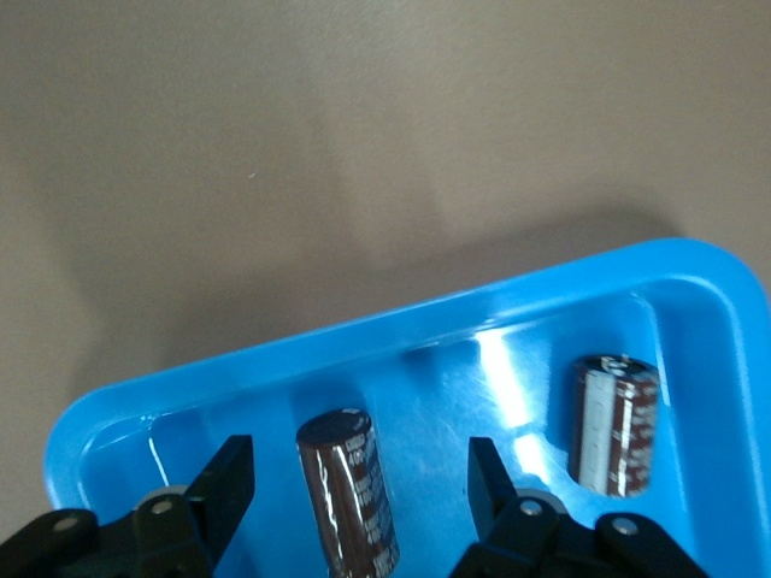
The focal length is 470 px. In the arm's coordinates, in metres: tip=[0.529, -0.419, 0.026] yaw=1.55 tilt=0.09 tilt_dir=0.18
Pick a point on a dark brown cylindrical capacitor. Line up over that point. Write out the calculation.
Dark brown cylindrical capacitor: at (335, 442)
Spot straight below the gripper: (360, 462)
Error right in the image ~ -0.009 m
Error up in the image ~ 0.008 m
Image right, in the arm's axes = (cos(yaw), sin(yaw)) = (cos(1.55), sin(1.55)) = (0.021, 1.000)
Image up, in the arm's axes = (-sin(yaw), cos(yaw)) = (-1.000, 0.021)
Move = error right * image right + error up * image up = -0.009 * (0.021, 1.000) + 0.008 * (-1.000, 0.021) = (-0.008, -0.009) m
Target = tip + move = (0.529, -0.419) + (-0.008, -0.009) = (0.521, -0.428) m
Length of the move = sqrt((-0.008)**2 + (-0.009)**2) = 0.012 m
Lined up before moving (within 0.02 m)? 0.012 < 0.02, so yes
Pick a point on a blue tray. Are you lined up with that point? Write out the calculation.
Blue tray: at (446, 370)
Spot straight below the gripper: (360, 462)
Error right in the image ~ 0.034 m
Error up in the image ~ 0.025 m
Image right, in the arm's axes = (cos(yaw), sin(yaw)) = (cos(1.55), sin(1.55)) = (0.021, 1.000)
Image up, in the arm's axes = (-sin(yaw), cos(yaw)) = (-1.000, 0.021)
Move = error right * image right + error up * image up = 0.034 * (0.021, 1.000) + 0.025 * (-1.000, 0.021) = (-0.024, 0.035) m
Target = tip + move = (0.529, -0.419) + (-0.024, 0.035) = (0.505, -0.384) m
Length of the move = sqrt((-0.024)**2 + 0.035**2) = 0.042 m
Lined up (within 0.02 m)? 0.042 >= 0.02, so no
